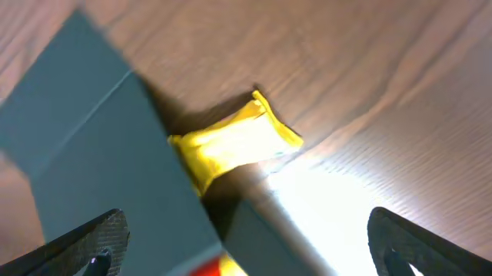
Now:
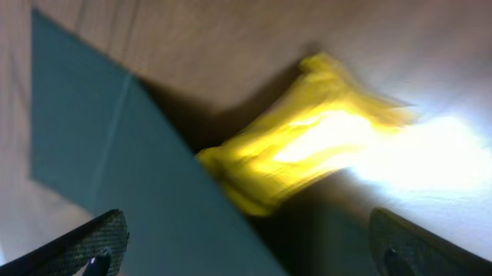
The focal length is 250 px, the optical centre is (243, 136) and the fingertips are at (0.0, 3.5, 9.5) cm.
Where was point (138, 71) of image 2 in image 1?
[140, 69]
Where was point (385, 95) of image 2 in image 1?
[288, 126]
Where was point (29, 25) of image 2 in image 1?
[66, 16]
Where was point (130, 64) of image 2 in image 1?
[136, 62]
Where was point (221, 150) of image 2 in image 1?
[184, 138]
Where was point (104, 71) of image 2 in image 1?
[113, 62]
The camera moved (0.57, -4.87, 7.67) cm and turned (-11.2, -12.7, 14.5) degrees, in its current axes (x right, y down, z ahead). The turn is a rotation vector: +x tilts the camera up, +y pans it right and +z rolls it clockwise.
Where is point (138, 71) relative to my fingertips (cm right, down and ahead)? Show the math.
Same point in image 1: (140, 69)
Lens distortion: small
Corrected for the turn = (140, 69) rotated by (11.2, 12.7, -14.5) degrees = (177, 42)
Parallax in x = 177 - 138 = 39 px
Pixels from centre = 177 - 243 = -66 px
Depth = (focal length * move right - pixels from centre * move ahead) / parallax = (250 * 0.57 - (-66) * 7.67) / 39 = (142.5 - (-506.22)) / 39 = 648.72 / 39 = 16.6 cm
Right of the camera = (x - centre x) * depth / focal length = (138 - 243) * 16.6 / 250 = -7.0 cm
Down from the camera = (y - centre y) * depth / focal length = (71 - 136) * 16.6 / 250 = -4.3 cm
From the fingertips = (right, down, depth) - fingertips = (-7.0, -4.3, 16.6) - (0.0, 3.5, 9.5) = (-7.0, -7.8, 7.1) cm
Between the fingers? no
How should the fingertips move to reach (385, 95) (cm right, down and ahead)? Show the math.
Same point in image 1: (288, 126)
Lens distortion: small
Corrected for the turn = (288, 126) rotated by (11.2, 12.7, -14.5) degrees = (340, 54)
Parallax in x = 340 - 385 = -45 px
Pixels from centre = 340 - 243 = 97 px
Depth = (focal length * move right - pixels from centre * move ahead) / parallax = (250 * 0.57 - 97 * 7.67) / (-45) = (142.5 - 743.99) / (-45) = -601.49 / (-45) = 13.4 cm
Right of the camera = (x - centre x) * depth / focal length = (385 - 243) * 13.4 / 250 = 7.6 cm
Down from the camera = (y - centre y) * depth / focal length = (95 - 136) * 13.4 / 250 = -2.2 cm
From the fingertips = (right, down, depth) - fingertips = (7.6, -2.2, 13.4) - (0.0, 3.5, 9.5) = (7.6, -5.7, 3.9) cm
Between the fingers? no
